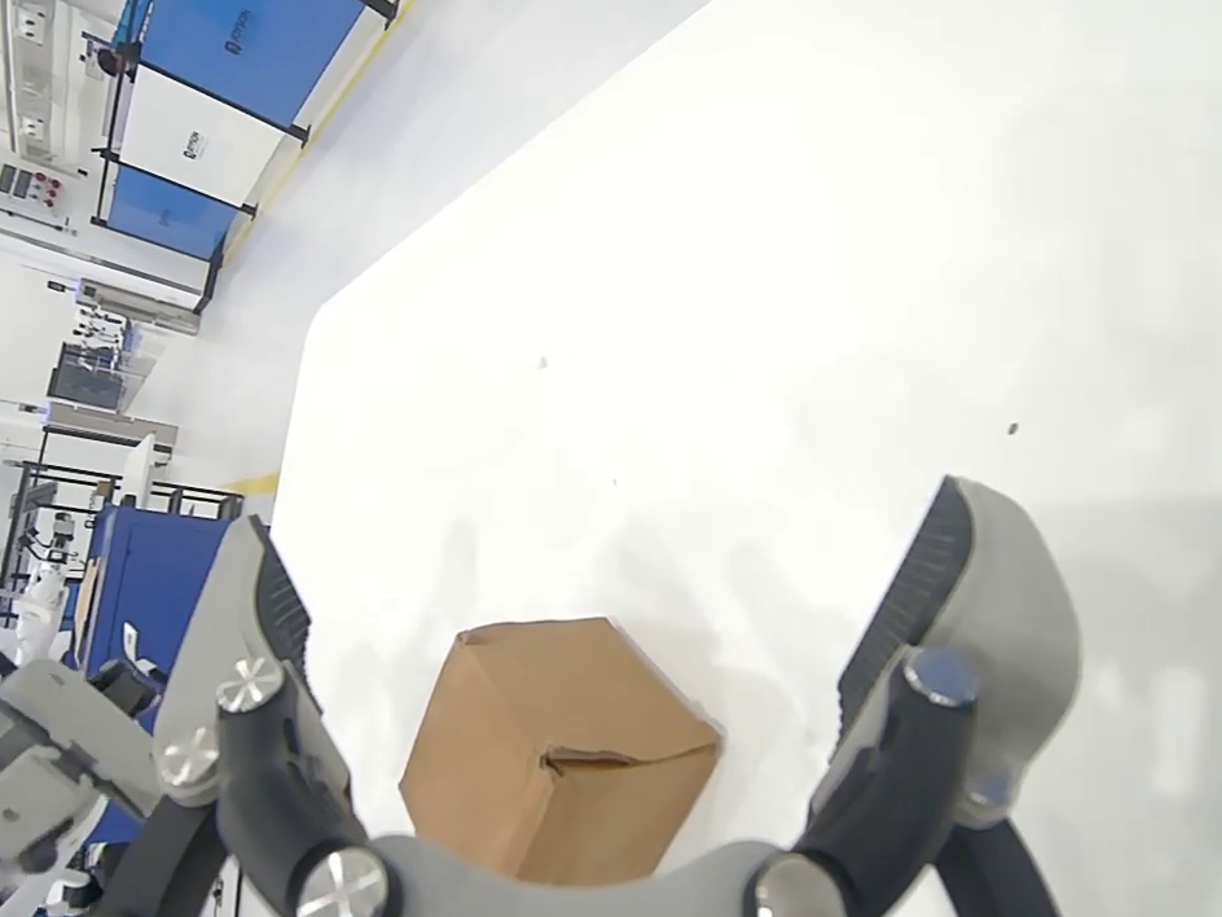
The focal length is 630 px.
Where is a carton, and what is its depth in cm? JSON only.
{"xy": [558, 745], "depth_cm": 20.8}
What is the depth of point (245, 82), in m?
3.866
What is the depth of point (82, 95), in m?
4.651
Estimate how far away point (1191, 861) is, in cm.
13.9
